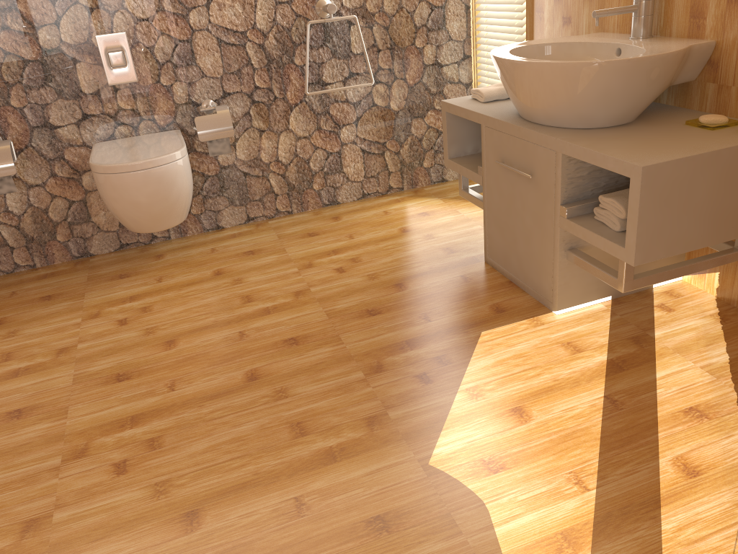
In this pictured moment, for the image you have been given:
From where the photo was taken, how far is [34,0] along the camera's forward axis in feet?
8.17

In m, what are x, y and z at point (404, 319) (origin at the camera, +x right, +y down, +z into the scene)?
(0.12, 0.14, 2.13)

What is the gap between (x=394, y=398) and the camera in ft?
5.75

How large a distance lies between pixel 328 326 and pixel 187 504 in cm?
82

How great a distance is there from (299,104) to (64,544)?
2.13 m

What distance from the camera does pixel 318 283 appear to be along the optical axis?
2.46m

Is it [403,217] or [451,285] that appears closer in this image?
[451,285]

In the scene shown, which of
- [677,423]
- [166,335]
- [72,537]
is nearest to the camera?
[72,537]

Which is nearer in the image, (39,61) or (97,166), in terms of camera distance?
(97,166)

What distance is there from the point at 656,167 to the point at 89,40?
2.23m

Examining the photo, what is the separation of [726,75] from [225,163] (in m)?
2.04

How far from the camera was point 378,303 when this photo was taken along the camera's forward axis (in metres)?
2.26

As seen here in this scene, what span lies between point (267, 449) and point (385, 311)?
2.40 feet

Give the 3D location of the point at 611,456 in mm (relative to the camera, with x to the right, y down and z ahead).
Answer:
(558, 412, 1471)

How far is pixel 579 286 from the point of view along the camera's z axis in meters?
2.05

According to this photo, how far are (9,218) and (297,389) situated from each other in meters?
1.73

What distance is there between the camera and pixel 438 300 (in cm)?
223

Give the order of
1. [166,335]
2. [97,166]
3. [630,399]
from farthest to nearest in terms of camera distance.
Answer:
1. [97,166]
2. [166,335]
3. [630,399]

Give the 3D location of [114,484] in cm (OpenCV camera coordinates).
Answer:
(-62, 50, 156)

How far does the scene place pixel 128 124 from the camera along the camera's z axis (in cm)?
277

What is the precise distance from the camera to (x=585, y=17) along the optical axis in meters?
2.35

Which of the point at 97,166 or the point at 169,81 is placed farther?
the point at 169,81

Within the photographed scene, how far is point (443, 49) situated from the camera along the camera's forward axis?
3.11 meters
